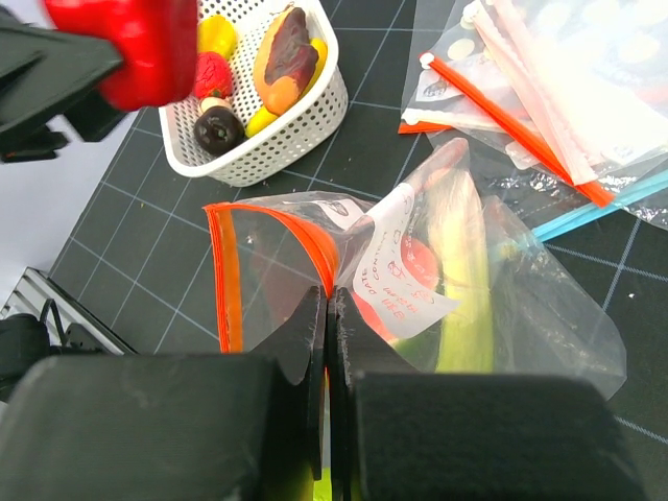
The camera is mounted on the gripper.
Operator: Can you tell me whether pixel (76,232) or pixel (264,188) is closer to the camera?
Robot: pixel (264,188)
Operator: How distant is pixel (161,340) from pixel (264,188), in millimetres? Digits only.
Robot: 232
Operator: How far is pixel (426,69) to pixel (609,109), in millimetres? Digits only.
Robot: 191
